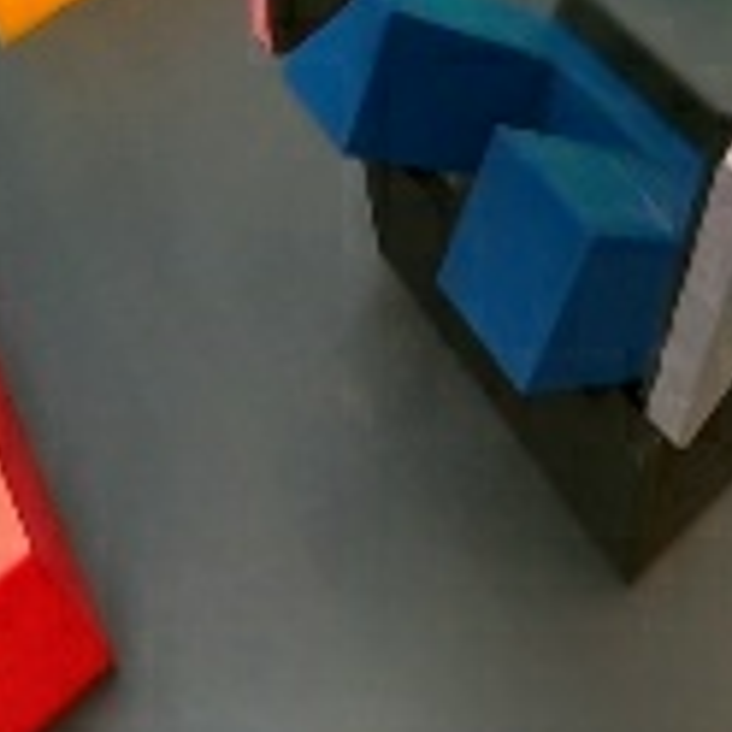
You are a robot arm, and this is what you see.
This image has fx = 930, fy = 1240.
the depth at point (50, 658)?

0.236 m

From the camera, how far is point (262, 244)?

0.318 m

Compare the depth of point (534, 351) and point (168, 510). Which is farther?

point (168, 510)

